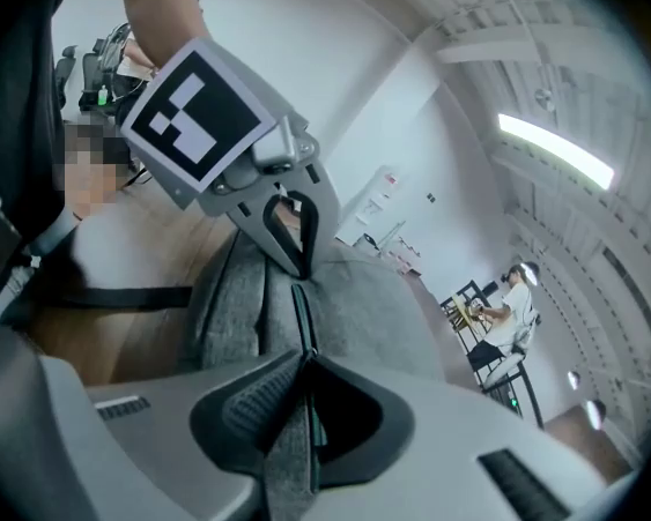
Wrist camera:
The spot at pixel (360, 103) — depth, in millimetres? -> 1584 millimetres
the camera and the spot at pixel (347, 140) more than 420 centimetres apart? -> no
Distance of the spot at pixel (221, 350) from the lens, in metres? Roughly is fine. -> 0.10 metres
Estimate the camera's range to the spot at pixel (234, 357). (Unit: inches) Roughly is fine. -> 4 inches
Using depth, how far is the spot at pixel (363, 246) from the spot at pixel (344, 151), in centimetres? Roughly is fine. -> 131 centimetres
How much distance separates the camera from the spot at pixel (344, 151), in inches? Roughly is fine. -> 76 inches
